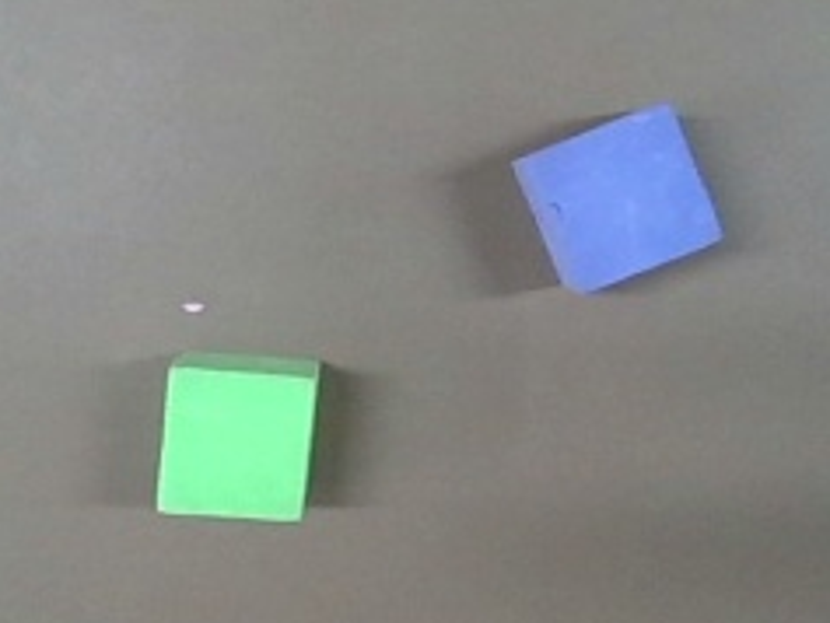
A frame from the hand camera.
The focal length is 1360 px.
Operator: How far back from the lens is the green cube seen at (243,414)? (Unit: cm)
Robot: 55.0
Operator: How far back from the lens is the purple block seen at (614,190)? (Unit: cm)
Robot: 53.5
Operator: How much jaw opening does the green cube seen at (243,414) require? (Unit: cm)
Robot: 5.8
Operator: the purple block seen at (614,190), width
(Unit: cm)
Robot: 6.5
